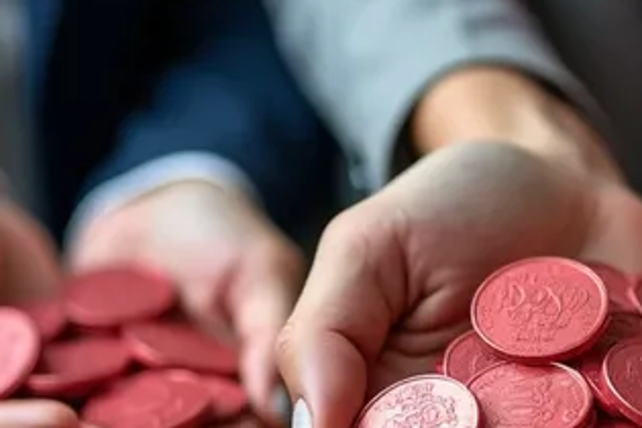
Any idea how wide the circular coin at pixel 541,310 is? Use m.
Roughly 0.050 metres.

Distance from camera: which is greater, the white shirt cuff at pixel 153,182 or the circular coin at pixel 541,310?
The white shirt cuff.

